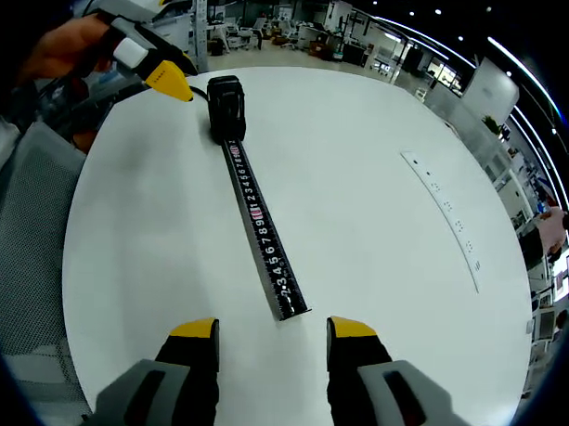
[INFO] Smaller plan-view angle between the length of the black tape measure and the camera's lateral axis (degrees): 71 deg
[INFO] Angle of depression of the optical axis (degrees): 57 deg
